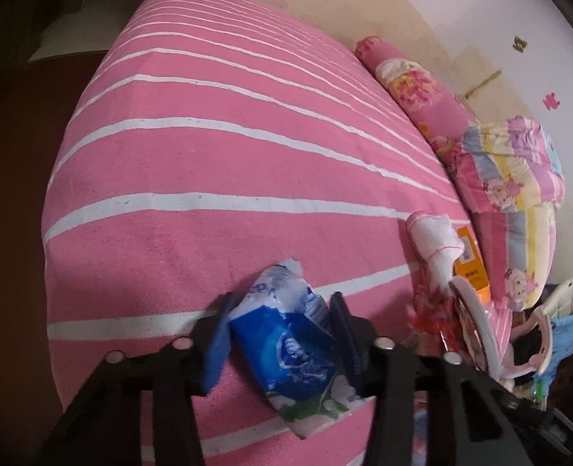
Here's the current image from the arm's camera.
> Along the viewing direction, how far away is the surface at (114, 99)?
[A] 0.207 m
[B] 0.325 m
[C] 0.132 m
C
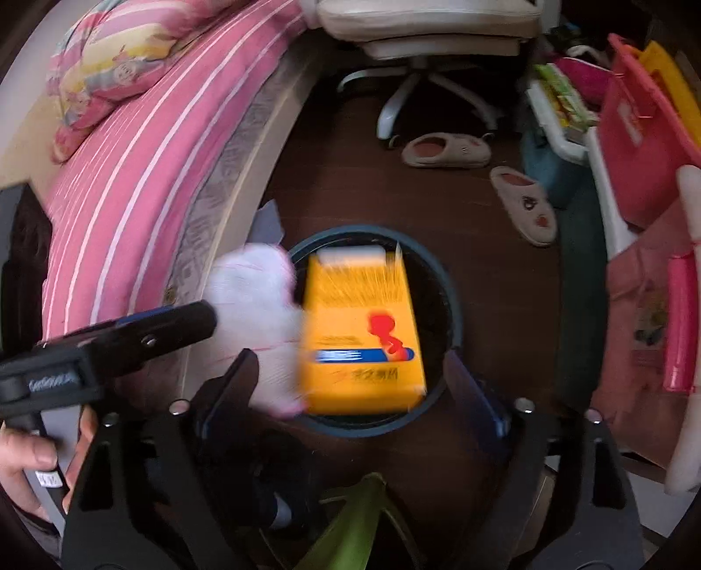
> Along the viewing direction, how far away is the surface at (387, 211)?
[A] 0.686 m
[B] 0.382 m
A
